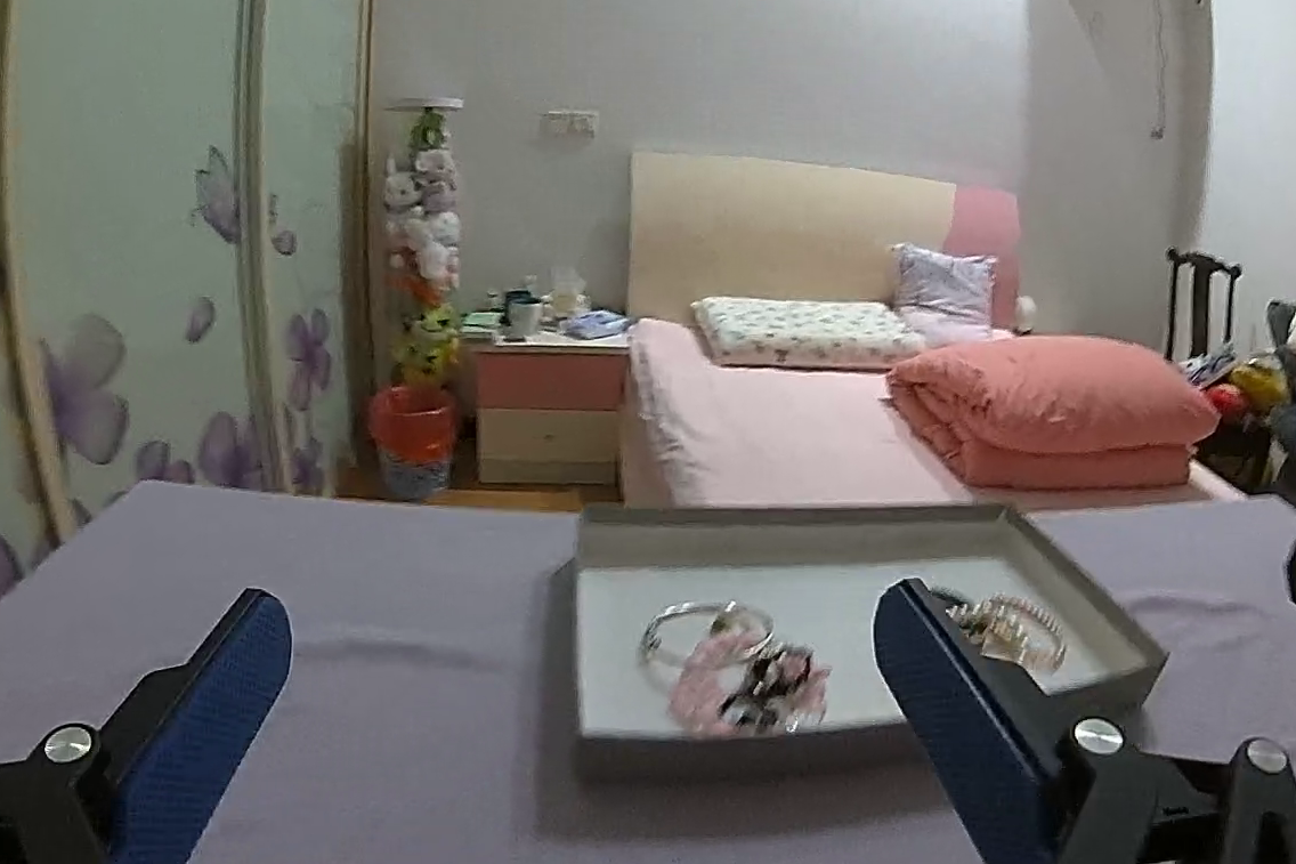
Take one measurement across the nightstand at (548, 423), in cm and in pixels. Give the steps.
Physical span: about 47.2 cm
Endpoints: (548, 332), (548, 483)
Apparent span = 483 - 332 = 151 px
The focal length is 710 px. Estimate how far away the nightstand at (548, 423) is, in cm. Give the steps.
Depth = focal length * physical span / apparent span = 710 * 47.2 / 151 = 221.9 cm
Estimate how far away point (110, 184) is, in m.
0.896
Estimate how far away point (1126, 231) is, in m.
2.298
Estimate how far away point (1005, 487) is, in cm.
122.7
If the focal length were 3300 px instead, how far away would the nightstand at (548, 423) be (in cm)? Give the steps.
Depth = focal length * physical span / apparent span = 3300 * 47.2 / 151 = 1031.5 cm
